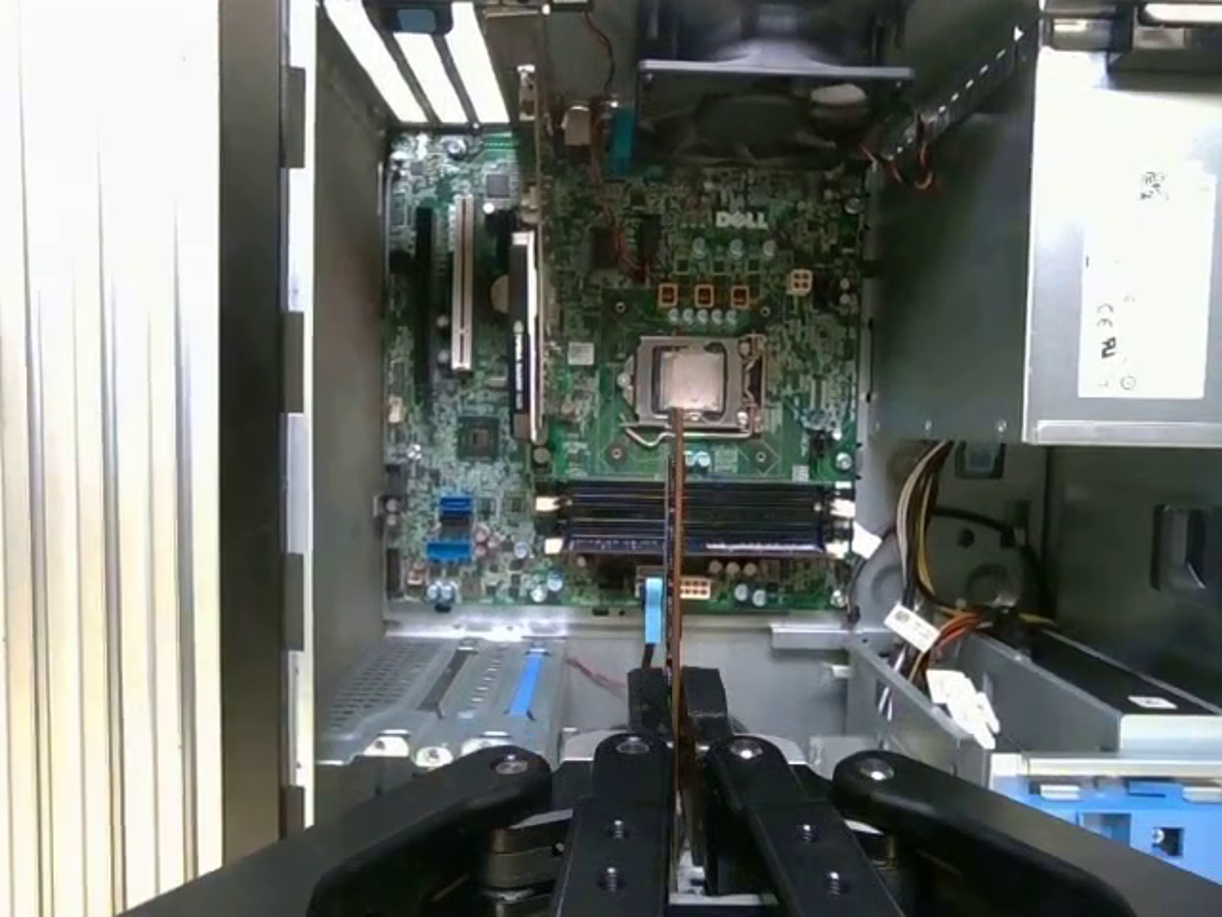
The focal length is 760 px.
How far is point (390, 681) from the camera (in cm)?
33.2
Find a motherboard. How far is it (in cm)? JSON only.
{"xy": [575, 304], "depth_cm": 39.0}
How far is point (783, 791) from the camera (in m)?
0.102
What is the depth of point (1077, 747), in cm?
27.6
